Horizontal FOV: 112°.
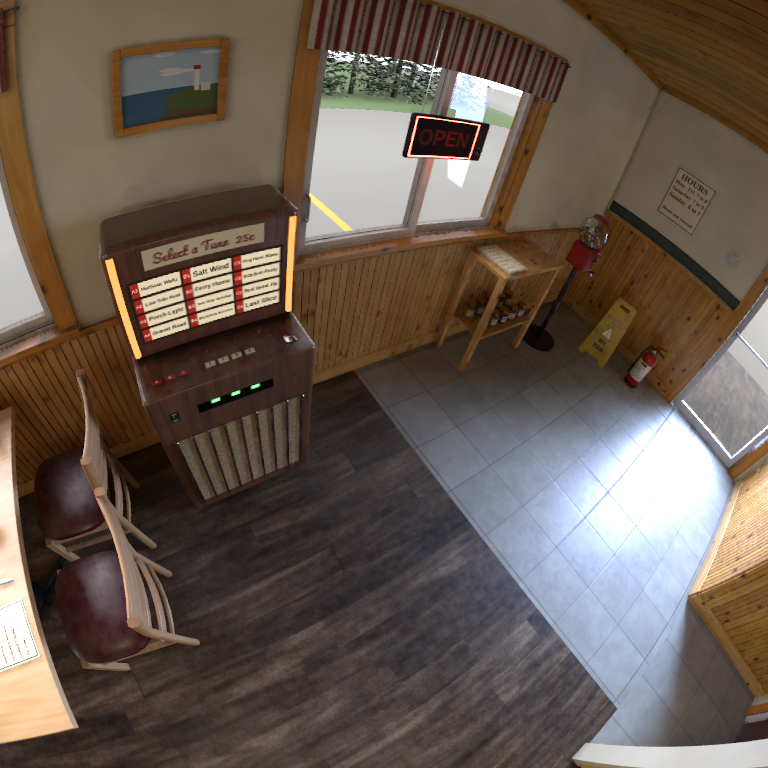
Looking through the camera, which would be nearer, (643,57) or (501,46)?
(501,46)

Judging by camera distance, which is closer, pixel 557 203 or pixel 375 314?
pixel 375 314

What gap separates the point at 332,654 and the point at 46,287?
1923 mm

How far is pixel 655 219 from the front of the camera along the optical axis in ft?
8.806

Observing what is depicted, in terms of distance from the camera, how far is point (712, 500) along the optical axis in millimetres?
2437

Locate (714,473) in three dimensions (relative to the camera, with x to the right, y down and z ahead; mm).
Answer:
(3055, 827, 2647)

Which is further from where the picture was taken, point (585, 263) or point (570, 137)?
point (585, 263)

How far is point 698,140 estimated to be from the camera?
2.031 meters

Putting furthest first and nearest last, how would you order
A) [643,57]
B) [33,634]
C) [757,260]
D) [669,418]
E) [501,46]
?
[669,418]
[757,260]
[643,57]
[501,46]
[33,634]

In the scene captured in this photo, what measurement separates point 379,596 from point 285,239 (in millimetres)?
1615

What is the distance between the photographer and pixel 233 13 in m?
0.766

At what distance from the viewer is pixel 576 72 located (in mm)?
1625

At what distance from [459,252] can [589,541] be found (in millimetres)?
1998

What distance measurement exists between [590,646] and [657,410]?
2320 mm

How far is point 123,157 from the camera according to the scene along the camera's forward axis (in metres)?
0.933

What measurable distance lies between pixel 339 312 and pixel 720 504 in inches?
138.64

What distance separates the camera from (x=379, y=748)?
47.13 inches

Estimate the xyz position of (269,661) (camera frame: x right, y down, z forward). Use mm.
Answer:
(-512, 1240, 1393)

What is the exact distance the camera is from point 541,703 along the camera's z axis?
4.588 ft

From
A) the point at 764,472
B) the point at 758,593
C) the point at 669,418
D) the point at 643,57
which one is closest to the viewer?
the point at 758,593

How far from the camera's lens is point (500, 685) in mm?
1460

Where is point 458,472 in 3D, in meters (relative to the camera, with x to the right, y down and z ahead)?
(0.442, 0.525, 2.253)

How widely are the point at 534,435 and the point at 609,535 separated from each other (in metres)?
0.871
